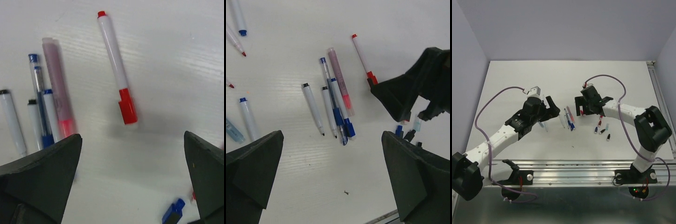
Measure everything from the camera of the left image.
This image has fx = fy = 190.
lateral correction for the red cap at pixel (128, 106) - Left 0.5 centimetres.
forward distance from fingertips along the gripper's pointing direction to the white pen at pixel (113, 54) - 7.1 centimetres.
the white pen at pixel (113, 54) horizontal side vs hand - Left.
the red cap at pixel (128, 106) z distance from camera - 17.6 centimetres.
